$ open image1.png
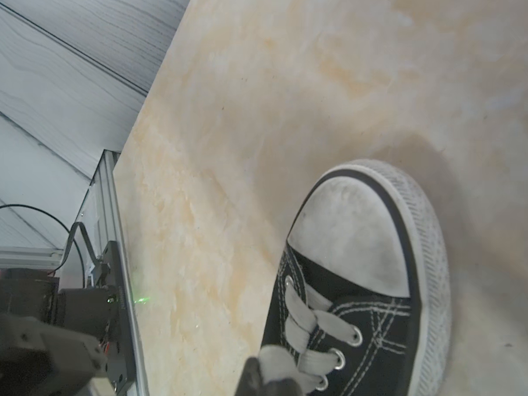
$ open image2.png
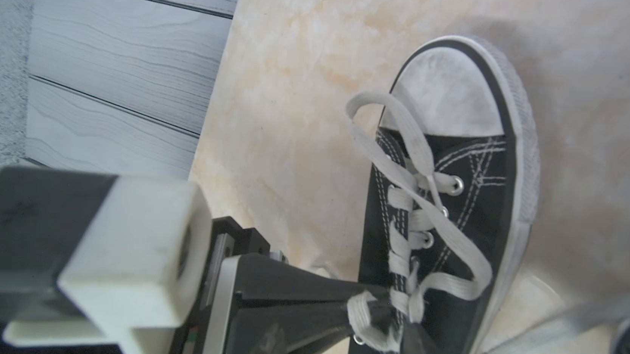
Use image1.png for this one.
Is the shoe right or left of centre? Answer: right
